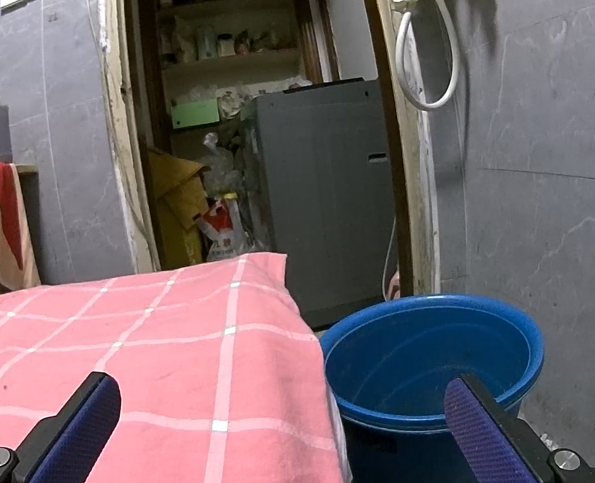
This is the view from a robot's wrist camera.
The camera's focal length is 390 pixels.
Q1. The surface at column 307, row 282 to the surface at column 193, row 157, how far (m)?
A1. Around 0.98 m

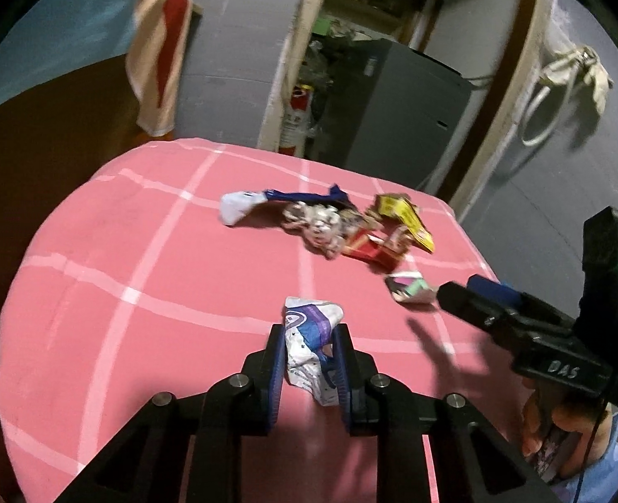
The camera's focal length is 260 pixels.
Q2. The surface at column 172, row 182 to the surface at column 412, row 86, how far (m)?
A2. Around 1.04 m

